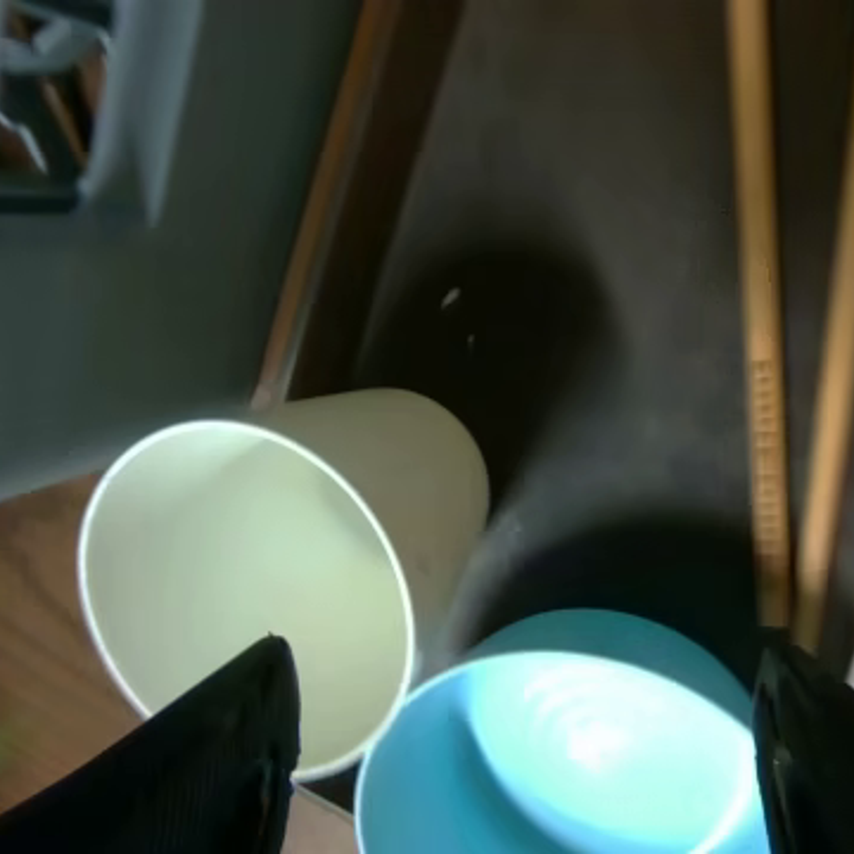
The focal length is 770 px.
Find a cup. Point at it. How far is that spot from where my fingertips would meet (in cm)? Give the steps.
Where the fingertips would meet: pixel (515, 706), depth ≈ 9.5 cm
Cup: pixel (283, 523), depth ≈ 20.2 cm
Ahead = object depth - fingertip depth = 20.2 - 9.5 = 10.7 cm
Right of the fingertips ≈ -6.1 cm
Down from the fingertips ≈ -0.9 cm
Total distance = √(ahead² + right² + down²) = √(10.7² + (-6.1)² + (-0.9)²) = 12.3 cm
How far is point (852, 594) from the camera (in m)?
0.204
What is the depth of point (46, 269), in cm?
14.3
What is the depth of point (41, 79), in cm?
21.4
